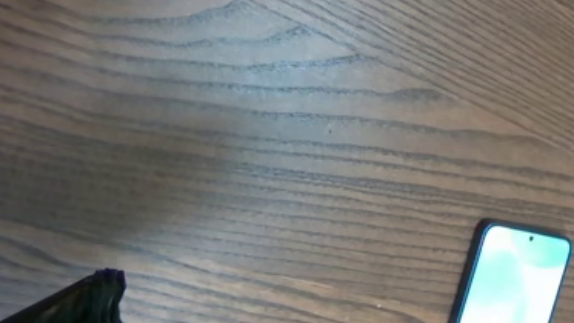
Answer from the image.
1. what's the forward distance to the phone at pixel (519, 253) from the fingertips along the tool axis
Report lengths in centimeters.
17.2
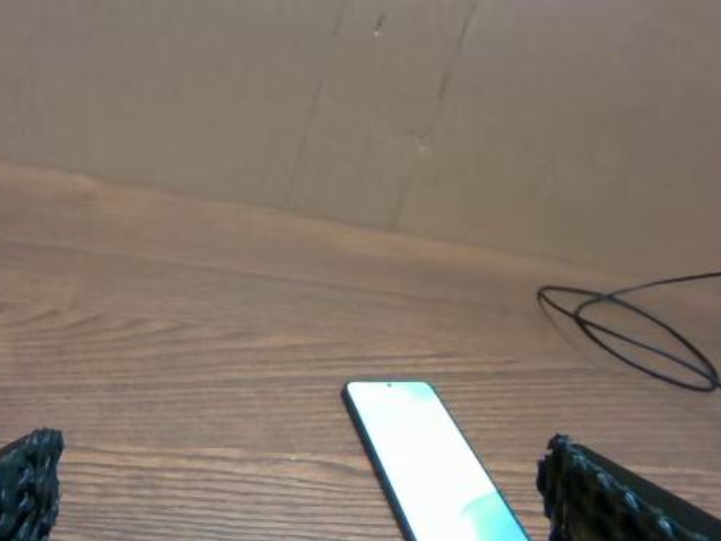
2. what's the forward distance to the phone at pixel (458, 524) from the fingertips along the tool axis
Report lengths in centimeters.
13.0
